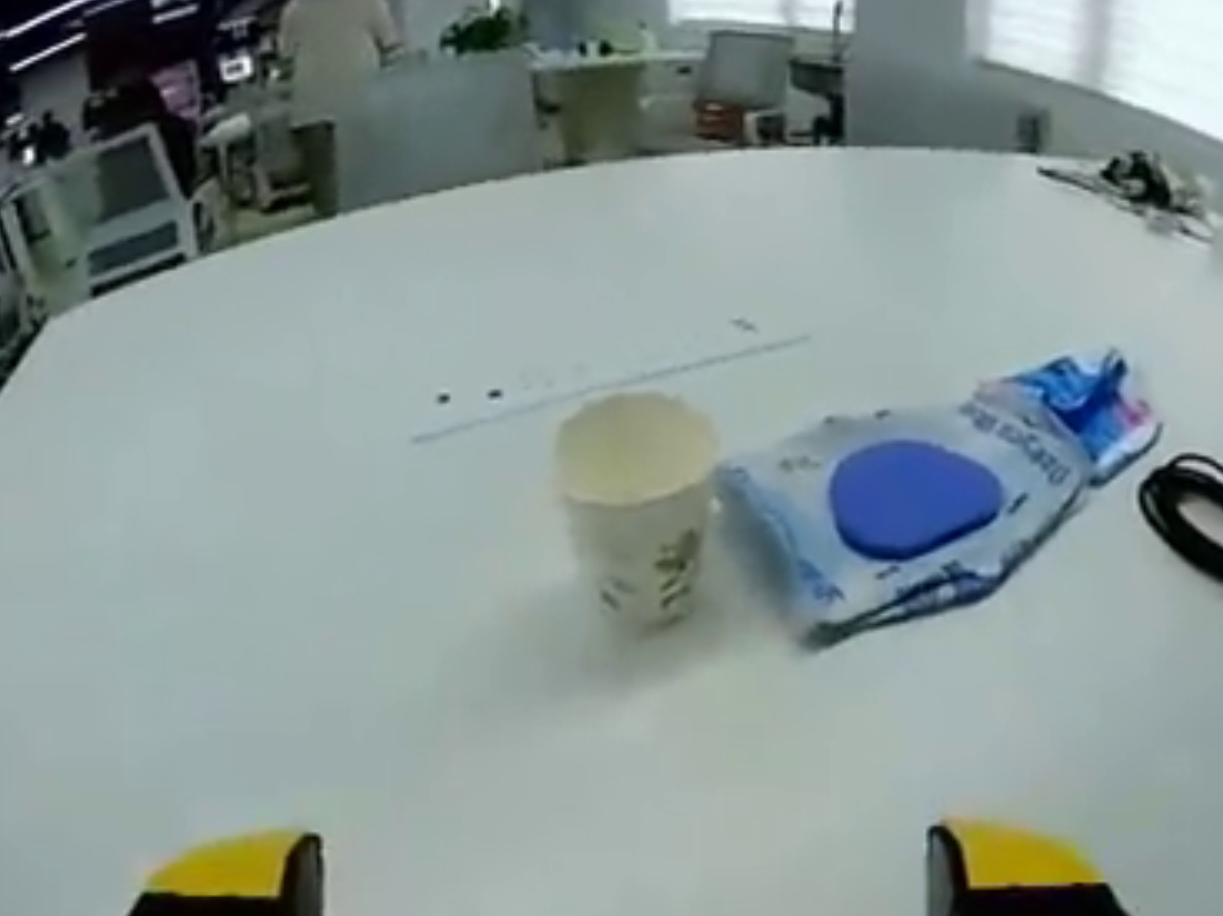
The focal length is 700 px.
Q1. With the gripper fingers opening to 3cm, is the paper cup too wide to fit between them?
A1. Yes

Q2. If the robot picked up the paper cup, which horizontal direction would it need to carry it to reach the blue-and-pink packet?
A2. Right

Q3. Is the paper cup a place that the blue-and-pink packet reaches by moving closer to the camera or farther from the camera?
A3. Closer

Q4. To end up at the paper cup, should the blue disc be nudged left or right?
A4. Left

